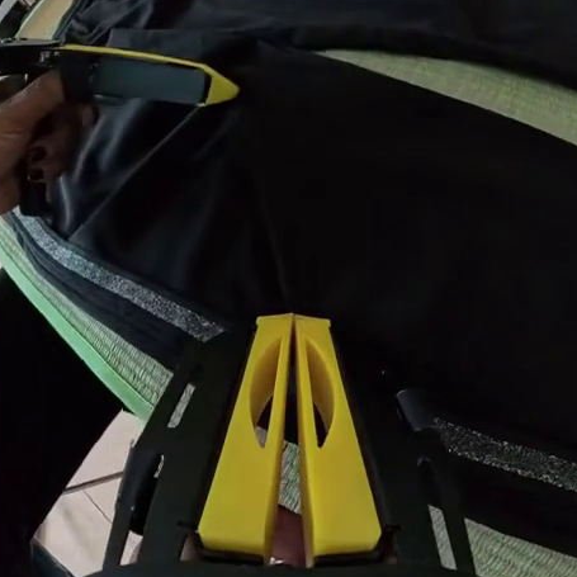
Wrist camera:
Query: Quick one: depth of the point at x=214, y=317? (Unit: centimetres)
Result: About 16.7 centimetres.
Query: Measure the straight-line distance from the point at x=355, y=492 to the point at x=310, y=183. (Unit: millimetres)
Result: About 147 millimetres.
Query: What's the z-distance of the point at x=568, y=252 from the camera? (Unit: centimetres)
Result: About 13.3 centimetres.
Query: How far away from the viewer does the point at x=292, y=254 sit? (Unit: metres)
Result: About 0.167 metres.
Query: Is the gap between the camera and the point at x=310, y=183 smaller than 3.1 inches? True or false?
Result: False.
